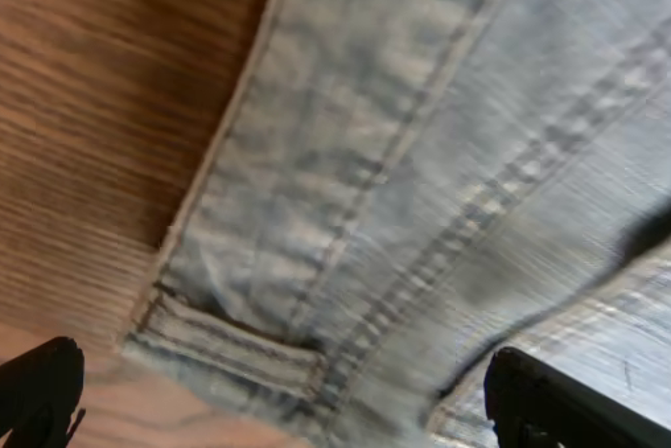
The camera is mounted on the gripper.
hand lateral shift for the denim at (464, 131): 4.2 cm to the right.
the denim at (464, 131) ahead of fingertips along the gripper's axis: 2.8 cm.
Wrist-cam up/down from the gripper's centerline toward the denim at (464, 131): Up.
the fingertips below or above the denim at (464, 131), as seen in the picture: Below.
